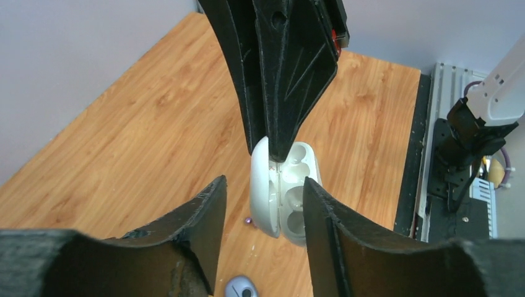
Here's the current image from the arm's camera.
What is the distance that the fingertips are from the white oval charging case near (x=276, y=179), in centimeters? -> 0.9cm
